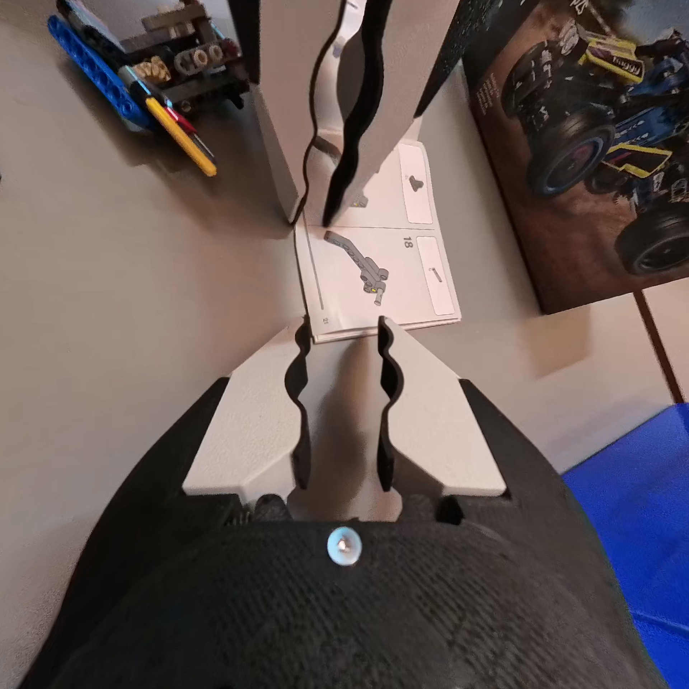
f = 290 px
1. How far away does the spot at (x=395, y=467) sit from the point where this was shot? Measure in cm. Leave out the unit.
7.1
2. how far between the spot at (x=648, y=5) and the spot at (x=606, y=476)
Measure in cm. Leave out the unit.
25.6
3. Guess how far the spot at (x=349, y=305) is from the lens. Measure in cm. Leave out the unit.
16.6
